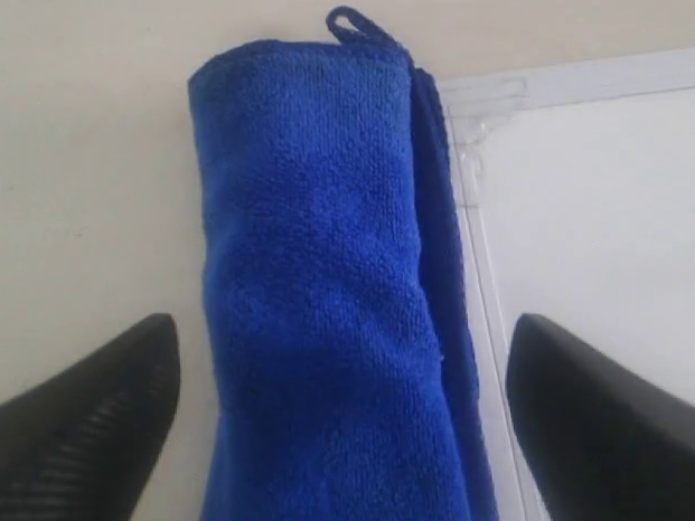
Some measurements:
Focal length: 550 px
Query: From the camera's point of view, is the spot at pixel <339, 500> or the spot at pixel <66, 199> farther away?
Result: The spot at pixel <66, 199>.
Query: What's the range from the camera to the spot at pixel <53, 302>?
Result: 0.182 m.
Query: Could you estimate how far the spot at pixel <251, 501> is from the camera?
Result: 0.128 m.
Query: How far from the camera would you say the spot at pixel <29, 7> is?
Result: 0.202 m.
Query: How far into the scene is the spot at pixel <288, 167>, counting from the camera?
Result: 0.140 m.
